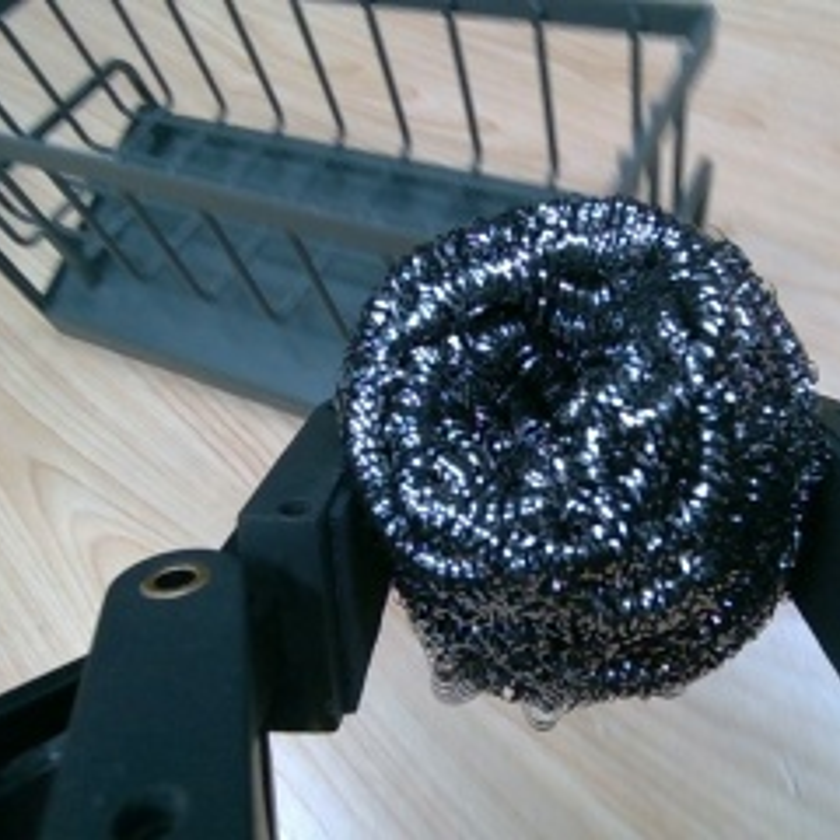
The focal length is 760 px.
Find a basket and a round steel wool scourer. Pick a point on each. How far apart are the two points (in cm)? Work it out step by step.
Basket: pixel (201, 152), depth ≈ 28.4 cm
Round steel wool scourer: pixel (582, 439), depth ≈ 7.4 cm
Gap across the image ≈ 16.3 cm
Depth gap = 28.4 − 7.4 = 21.0 cm
Distance = √(gap across the image² + depth gap²) = √(16.3² + 21.0²) = 26.6 cm
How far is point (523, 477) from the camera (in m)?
0.07
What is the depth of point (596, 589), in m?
0.07
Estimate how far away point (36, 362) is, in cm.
29.1
